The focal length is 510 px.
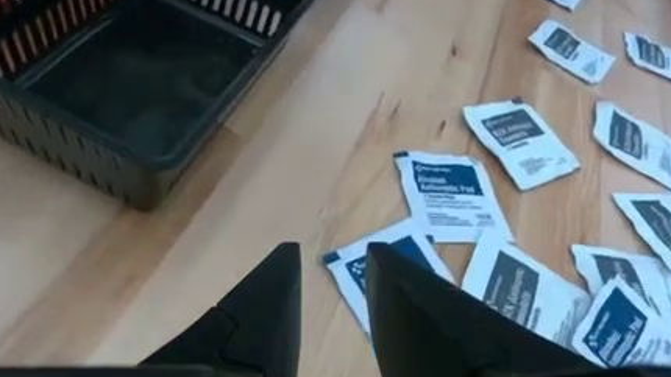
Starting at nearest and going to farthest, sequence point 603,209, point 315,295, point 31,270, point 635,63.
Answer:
point 31,270 → point 315,295 → point 603,209 → point 635,63

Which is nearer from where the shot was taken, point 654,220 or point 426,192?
point 426,192

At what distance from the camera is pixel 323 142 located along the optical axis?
0.808ft

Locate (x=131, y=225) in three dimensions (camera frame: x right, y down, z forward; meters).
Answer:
(-0.078, 0.014, 0.188)

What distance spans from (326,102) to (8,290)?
0.551ft

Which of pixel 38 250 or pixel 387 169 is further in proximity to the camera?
pixel 387 169

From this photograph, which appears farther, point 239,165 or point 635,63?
point 635,63

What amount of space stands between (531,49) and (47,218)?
1.057ft

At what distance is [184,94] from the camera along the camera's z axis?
0.765ft

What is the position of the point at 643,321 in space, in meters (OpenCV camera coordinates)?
(0.136, 0.059, 0.237)

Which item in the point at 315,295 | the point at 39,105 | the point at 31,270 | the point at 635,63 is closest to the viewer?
the point at 39,105

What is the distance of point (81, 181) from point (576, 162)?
25.6 cm

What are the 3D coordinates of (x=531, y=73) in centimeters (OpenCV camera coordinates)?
(12.7, -7.5, 34.1)

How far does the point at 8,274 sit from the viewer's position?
162mm

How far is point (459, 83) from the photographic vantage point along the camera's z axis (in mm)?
310

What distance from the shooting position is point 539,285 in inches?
9.13

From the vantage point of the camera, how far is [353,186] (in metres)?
0.235

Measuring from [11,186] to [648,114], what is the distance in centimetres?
37.7

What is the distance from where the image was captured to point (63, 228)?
0.178m

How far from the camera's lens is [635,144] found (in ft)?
1.060

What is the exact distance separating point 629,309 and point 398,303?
0.653ft

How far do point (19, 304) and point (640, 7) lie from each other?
20.52 inches

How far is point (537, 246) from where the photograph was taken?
0.812 ft
